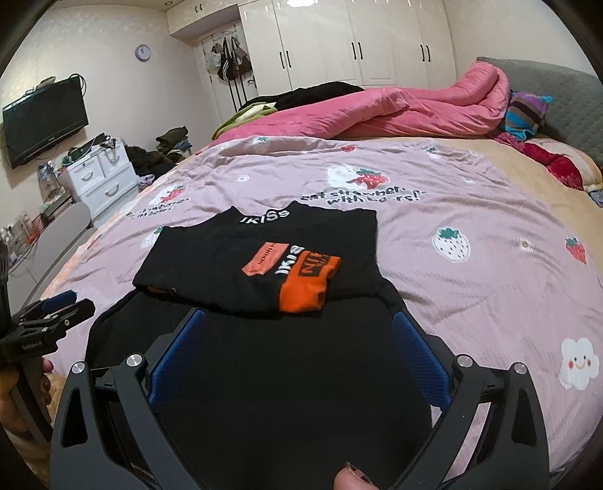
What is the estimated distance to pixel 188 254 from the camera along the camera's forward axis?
0.35m

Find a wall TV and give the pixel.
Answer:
(41,120)

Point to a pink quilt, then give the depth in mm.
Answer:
(396, 109), 832 mm

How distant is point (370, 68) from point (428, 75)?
697 millimetres

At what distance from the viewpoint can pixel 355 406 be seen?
0.481 ft

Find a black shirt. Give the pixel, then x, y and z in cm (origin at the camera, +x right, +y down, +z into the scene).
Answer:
[263, 259], at (-5.0, 1.7, 32.0)

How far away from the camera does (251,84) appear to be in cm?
256.0

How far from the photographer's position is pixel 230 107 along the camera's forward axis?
9.419 ft

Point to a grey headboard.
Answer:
(565,98)

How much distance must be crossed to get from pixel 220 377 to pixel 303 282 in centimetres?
14.1

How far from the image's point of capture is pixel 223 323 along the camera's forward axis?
0.24 meters

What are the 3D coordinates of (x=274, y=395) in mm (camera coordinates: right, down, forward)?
(-22, 126, 168)

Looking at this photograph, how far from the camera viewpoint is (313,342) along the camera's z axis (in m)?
0.21

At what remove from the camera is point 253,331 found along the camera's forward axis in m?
0.23

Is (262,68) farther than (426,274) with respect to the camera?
Yes

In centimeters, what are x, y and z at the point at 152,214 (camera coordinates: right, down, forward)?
(-42.8, -9.7, 56.9)

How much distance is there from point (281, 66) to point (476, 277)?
2.77 meters

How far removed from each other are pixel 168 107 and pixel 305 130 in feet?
7.78

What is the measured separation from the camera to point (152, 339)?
0.23 m

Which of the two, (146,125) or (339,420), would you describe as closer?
(339,420)

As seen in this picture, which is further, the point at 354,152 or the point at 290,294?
the point at 354,152
